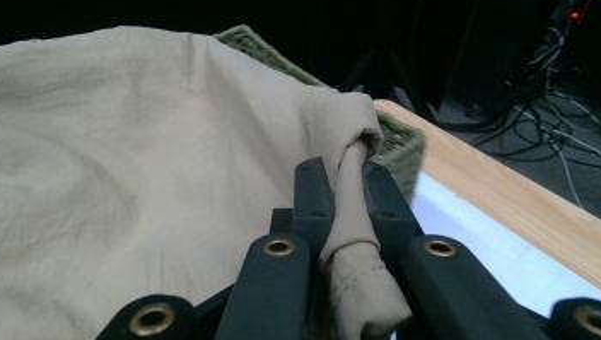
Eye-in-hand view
Work out how far pixel (448, 277) is from the camera's viewpoint. [cm] Round it. Write numbers in words. six centimetres
Work out how far pixel (301, 26) is from the camera's viewpoint. [cm] Round it. Write numbers in words. one hundred nineteen centimetres
Work out how far pixel (526, 50) is from the camera's viewpoint. [cm] Round it. Write numbers in words. one hundred forty-six centimetres
